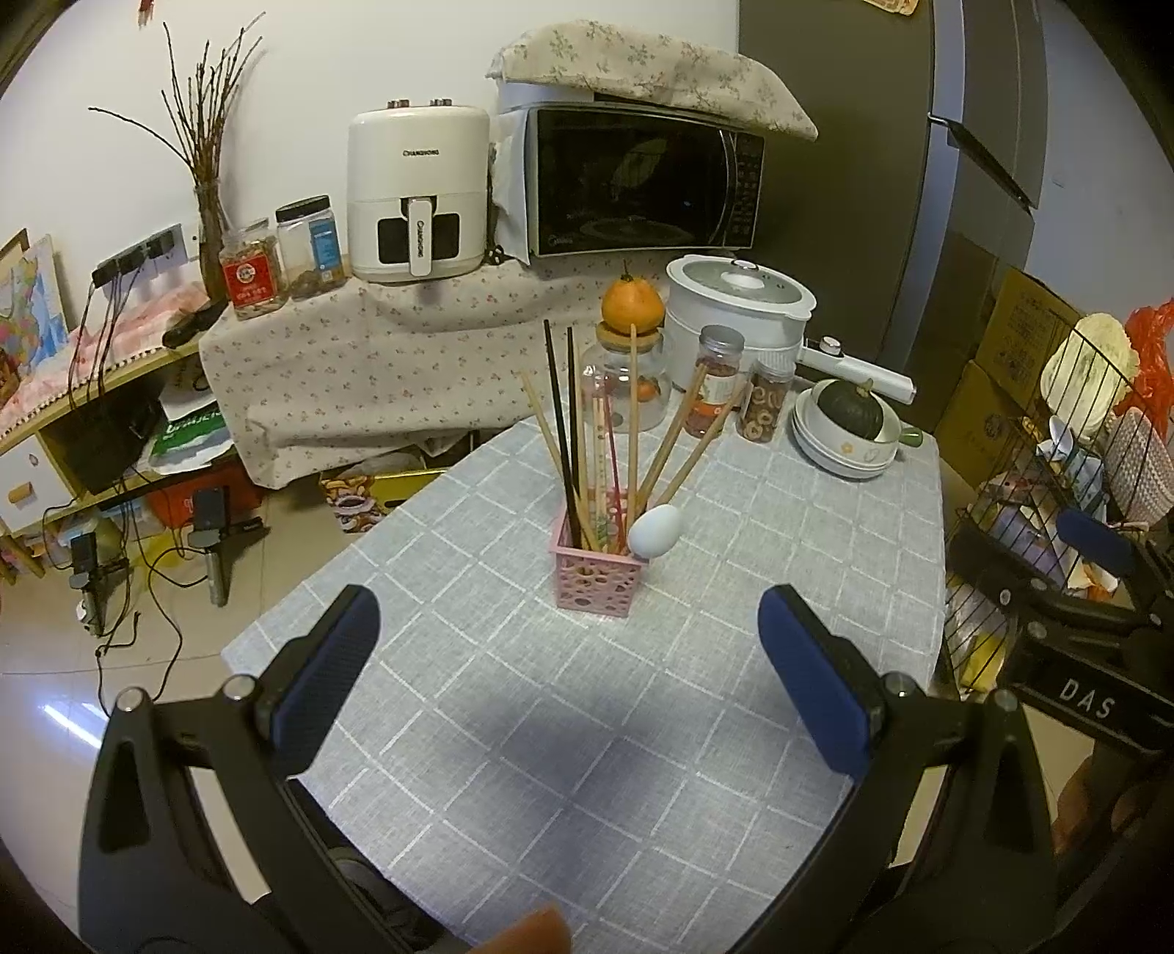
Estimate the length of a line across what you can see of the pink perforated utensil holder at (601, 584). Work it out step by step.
Real size ≈ 7.5 cm
Opposite edges: (553, 554), (637, 585)
Size in the image = √((637 − 553)² + (585 − 554)²) = 90 px
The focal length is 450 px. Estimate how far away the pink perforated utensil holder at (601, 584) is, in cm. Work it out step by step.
Depth = focal length × real size ÷ size in the image = 450 × 7.5 ÷ 90 = 37.5 cm
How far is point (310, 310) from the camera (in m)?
0.59
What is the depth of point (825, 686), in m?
0.07
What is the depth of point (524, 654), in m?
0.37
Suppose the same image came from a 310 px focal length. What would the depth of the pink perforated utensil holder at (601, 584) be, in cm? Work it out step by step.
Depth = focal length × real size ÷ size in the image = 310 × 7.5 ÷ 90 = 25.8 cm
